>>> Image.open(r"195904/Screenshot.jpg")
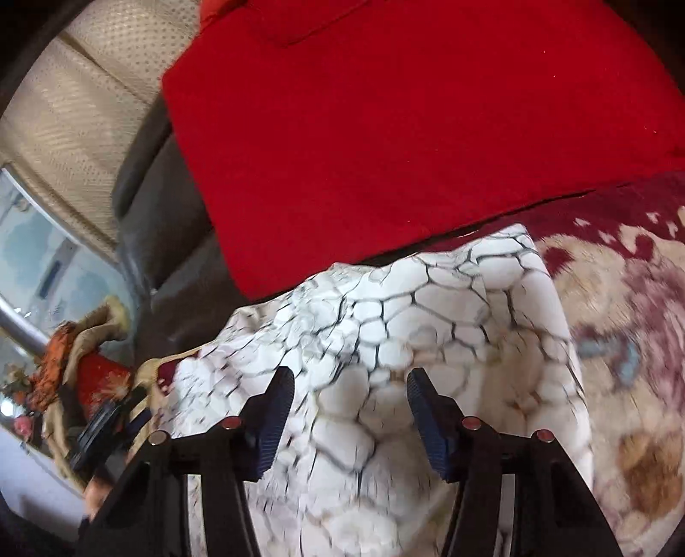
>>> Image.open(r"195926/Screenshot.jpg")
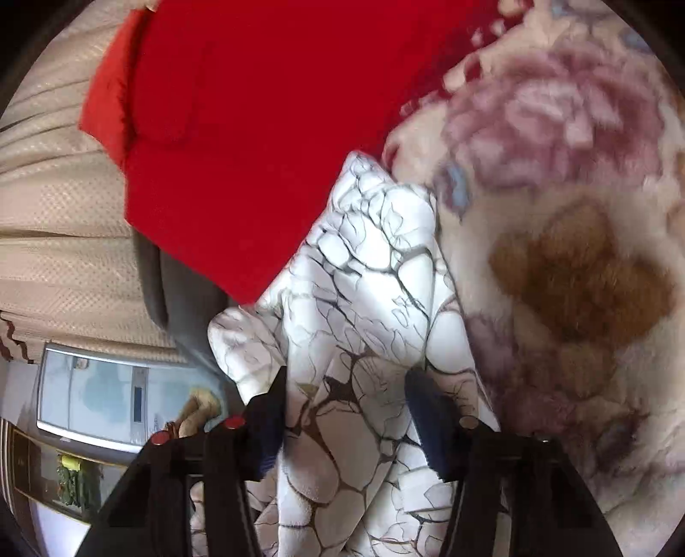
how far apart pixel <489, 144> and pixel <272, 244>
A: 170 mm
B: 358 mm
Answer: B: 358 mm
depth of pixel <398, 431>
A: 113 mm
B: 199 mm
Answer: A: 113 mm
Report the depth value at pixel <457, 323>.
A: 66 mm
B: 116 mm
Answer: B: 116 mm
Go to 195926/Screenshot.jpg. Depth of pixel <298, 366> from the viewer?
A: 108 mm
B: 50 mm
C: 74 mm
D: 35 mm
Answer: A: 108 mm
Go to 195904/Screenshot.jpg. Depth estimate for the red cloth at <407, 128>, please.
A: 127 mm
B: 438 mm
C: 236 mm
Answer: C: 236 mm
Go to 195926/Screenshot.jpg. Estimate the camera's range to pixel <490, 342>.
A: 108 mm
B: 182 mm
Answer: A: 108 mm
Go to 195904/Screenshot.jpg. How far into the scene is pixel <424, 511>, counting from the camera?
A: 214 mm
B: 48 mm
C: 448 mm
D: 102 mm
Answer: D: 102 mm
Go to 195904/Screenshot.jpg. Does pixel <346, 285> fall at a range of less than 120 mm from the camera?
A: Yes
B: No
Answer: B: No
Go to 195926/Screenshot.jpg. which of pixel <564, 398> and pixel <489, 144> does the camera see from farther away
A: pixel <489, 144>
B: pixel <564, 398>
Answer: A: pixel <489, 144>
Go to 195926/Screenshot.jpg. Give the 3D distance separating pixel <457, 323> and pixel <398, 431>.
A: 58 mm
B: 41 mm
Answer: A: 58 mm
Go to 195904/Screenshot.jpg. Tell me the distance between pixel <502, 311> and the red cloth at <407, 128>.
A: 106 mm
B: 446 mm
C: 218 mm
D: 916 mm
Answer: C: 218 mm
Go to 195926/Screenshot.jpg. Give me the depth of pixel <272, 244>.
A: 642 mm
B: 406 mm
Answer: B: 406 mm
